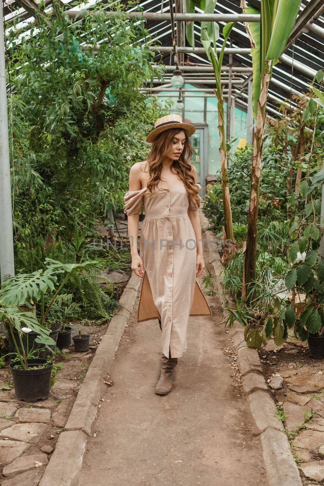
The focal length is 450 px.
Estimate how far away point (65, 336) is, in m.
3.996
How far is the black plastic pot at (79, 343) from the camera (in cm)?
392.0
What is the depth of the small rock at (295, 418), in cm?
284.0
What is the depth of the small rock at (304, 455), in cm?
241.6
